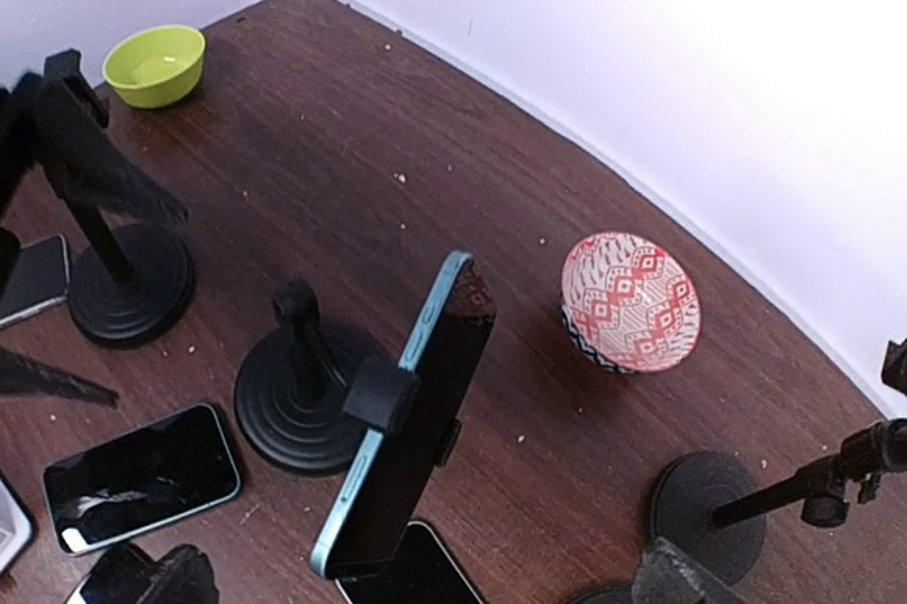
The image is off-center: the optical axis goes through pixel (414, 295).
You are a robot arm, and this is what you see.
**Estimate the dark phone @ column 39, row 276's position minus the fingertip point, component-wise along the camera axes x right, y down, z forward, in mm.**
(-326, -71, 289)

